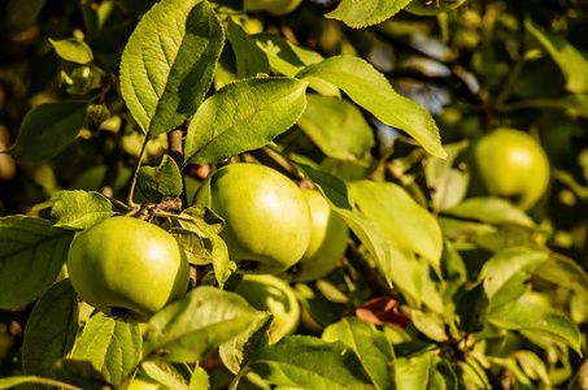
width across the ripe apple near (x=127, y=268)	64 millimeters
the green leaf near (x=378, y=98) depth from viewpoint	588 millimeters
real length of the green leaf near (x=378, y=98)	93 millimeters
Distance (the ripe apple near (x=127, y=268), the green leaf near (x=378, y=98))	187 millimeters
